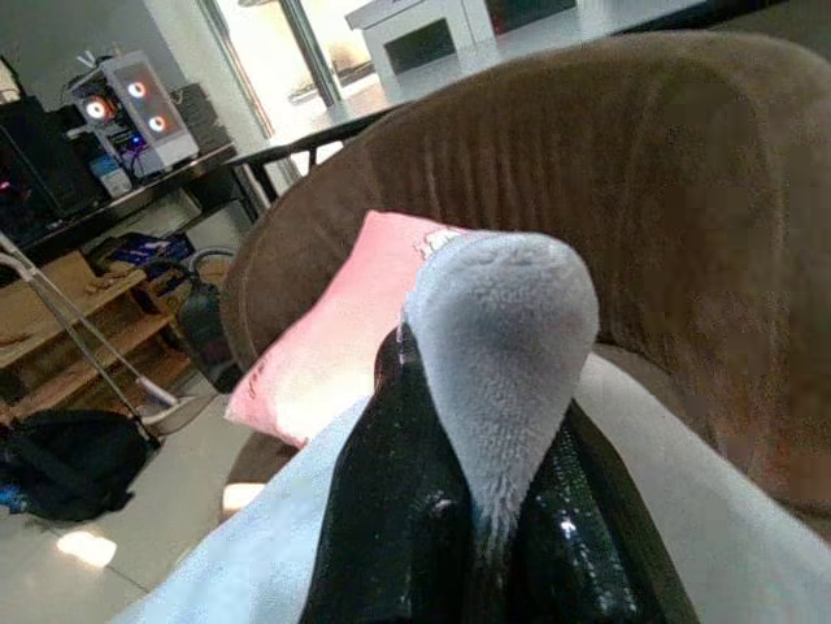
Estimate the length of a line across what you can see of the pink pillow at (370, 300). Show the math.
Real span ≈ 35.6 cm
Opposite edges: (270, 433), (431, 221)
Span in pixels = √((431 − 270)² + (433 − 221)²) = 266 px
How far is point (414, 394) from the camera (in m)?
0.07
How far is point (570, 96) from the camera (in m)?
0.67
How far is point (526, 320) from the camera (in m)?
0.06
